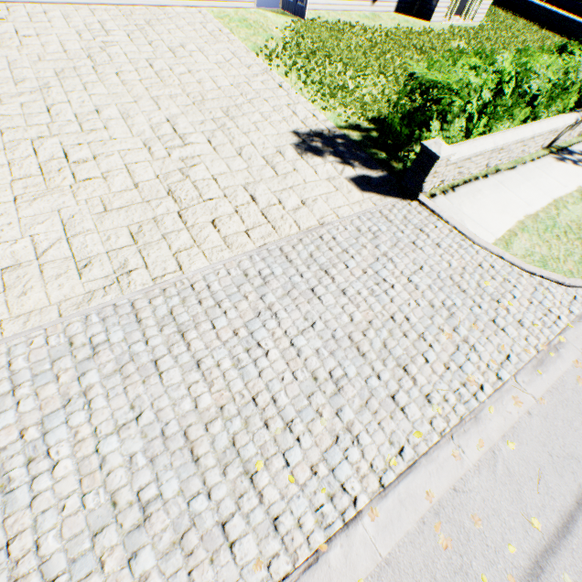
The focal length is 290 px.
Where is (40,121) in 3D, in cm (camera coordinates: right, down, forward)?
(-442, -300, 518)

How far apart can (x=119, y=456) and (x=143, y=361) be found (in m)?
0.89

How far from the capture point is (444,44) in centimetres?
1177

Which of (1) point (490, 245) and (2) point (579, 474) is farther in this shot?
(1) point (490, 245)

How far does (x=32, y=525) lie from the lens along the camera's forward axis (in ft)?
7.63

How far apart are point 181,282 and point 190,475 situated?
86.6 inches

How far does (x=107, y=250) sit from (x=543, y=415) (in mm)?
5933

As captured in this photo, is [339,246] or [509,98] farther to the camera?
[509,98]

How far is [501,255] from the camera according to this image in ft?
16.5

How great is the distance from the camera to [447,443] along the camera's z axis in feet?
10.6

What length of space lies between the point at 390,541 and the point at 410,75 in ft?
22.5

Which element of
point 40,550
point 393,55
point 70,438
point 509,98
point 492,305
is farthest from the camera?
point 393,55

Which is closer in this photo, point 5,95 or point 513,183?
point 5,95

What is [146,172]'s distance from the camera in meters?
4.89

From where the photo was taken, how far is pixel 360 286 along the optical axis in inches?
166

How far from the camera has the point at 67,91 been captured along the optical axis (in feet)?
19.0

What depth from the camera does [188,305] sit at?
3659 mm

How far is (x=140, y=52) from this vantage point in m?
7.22

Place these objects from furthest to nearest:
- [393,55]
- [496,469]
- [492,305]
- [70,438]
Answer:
[393,55], [492,305], [496,469], [70,438]

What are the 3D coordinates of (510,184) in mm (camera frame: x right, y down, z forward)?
(4802, -2333, 6391)

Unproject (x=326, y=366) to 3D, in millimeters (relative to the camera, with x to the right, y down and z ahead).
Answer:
(415, 888, 3439)

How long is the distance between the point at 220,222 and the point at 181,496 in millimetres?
3464

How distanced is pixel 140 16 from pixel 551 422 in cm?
1305
